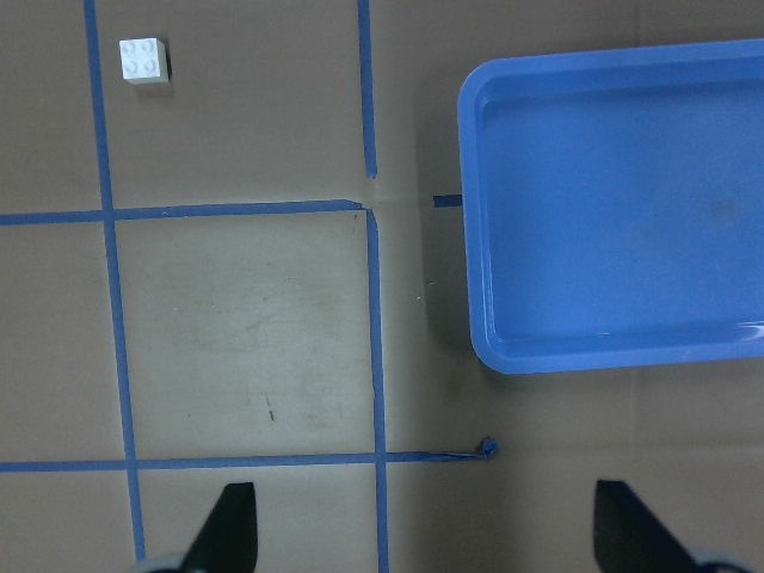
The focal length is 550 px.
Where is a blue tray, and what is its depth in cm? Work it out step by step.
Location: (614, 164)
Opposite edges: (609, 52), (627, 364)
Apparent size = sqrt((627 - 609)**2 + (364 - 52)**2) = 313 px
Actual size ~ 26.3 cm
Distance from the camera = focal length * actual size / apparent size = 550 * 26.3 / 313 = 46.2 cm
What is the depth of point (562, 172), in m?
0.494
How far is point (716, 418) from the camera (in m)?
0.519
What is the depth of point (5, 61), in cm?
49.4
